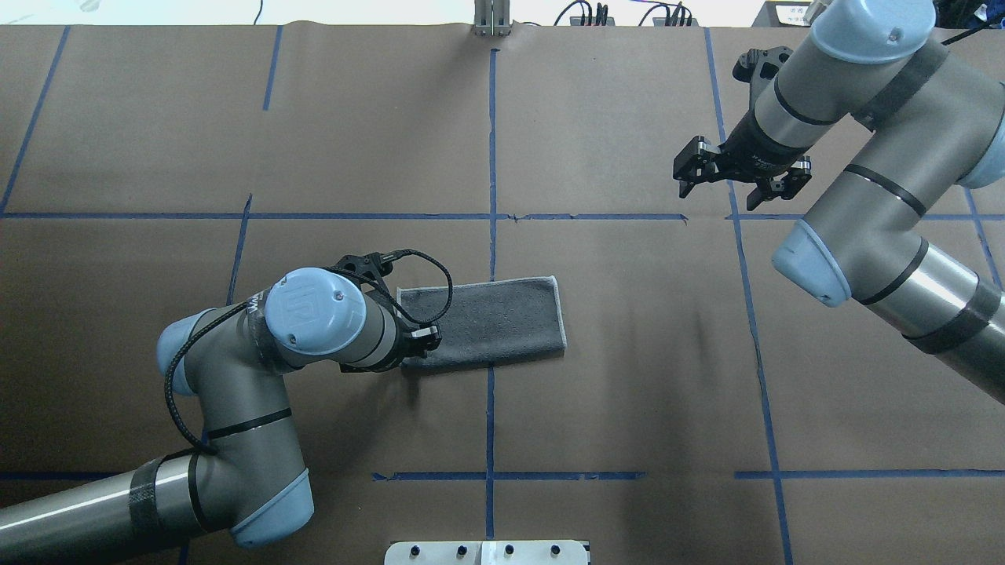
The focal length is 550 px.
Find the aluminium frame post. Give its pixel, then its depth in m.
(491, 17), 0.990 m
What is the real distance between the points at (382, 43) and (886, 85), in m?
0.838
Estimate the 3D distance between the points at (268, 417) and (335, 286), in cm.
14.1
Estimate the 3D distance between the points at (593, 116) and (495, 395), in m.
0.520
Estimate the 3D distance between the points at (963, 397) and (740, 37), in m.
0.706
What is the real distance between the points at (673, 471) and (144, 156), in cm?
98.5
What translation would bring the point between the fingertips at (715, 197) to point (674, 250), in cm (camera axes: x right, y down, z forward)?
-1.0, 6.3, 14.9
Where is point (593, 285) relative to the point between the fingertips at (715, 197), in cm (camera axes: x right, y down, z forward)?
-14.3, 11.8, 12.2
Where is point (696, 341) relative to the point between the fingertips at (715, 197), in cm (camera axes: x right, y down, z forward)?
0.7, 20.3, 9.3
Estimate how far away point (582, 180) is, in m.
0.926
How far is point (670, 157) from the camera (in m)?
0.939
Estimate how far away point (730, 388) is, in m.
0.797
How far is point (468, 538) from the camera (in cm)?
72.2
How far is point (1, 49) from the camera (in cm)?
101.0
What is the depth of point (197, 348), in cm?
49.6
